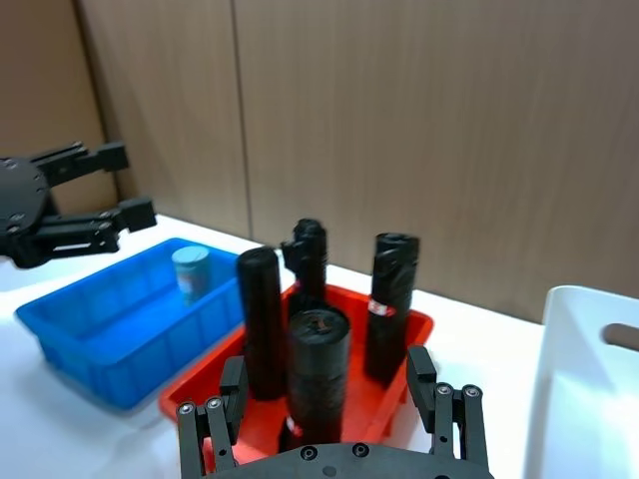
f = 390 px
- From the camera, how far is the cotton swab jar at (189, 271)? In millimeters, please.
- approximately 524 mm
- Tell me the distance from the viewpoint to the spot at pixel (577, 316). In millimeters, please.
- approximately 410 mm
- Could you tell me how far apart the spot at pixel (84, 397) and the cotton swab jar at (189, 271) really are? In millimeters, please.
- approximately 183 mm
